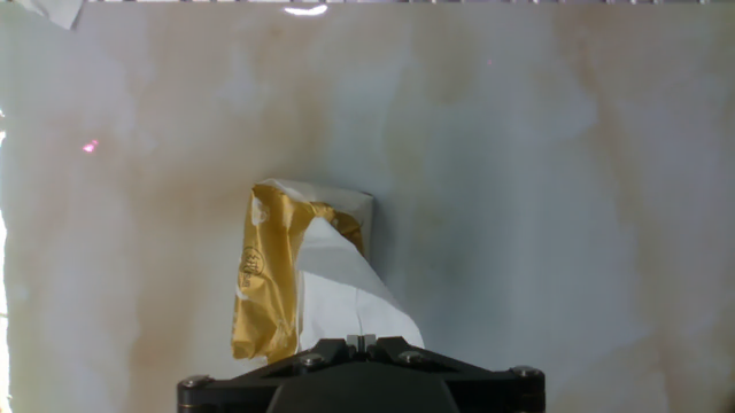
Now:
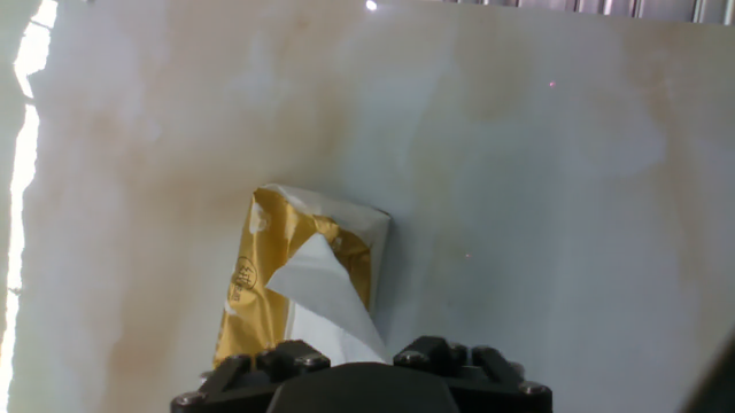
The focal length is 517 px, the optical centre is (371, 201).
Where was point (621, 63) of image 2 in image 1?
[551, 43]
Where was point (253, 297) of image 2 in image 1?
[262, 282]
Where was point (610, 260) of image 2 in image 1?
[559, 211]
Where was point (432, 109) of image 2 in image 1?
[398, 98]
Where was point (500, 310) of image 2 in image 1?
[474, 265]
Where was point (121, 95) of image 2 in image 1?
[111, 113]
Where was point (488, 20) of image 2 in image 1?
[437, 16]
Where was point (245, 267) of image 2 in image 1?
[252, 256]
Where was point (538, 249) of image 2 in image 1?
[500, 209]
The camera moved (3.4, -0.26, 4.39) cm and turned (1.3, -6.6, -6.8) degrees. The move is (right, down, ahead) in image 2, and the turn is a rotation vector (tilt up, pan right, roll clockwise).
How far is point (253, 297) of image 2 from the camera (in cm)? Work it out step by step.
Match in image 1: (262, 282)
Lens distortion: small
Without the rotation = (262, 282) rotated by (-1.3, 6.6, 6.8) degrees = (313, 283)
Shift in x = 313 - 253 = 60 px
Pixels from centre = 313 - 371 = -58 px
Depth = (focal length × move right - pixels from centre × move ahead) / shift = (517 × 3.4 - (-58) × 4.39) / 60 = (1757.8 - (-254.62)) / 60 = 2012.42 / 60 = 33.5 cm
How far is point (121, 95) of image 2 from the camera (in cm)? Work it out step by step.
Match in image 1: (111, 113)
Lens distortion: small
Without the rotation = (111, 113) rotated by (-1.3, 6.6, 6.8) degrees = (193, 104)
Shift in x = 193 - 121 = 72 px
Pixels from centre = 193 - 371 = -178 px
Depth = (focal length × move right - pixels from centre × move ahead) / shift = (517 × 3.4 - (-178) × 4.39) / 72 = (1757.8 - (-781.42)) / 72 = 2539.22 / 72 = 35.3 cm
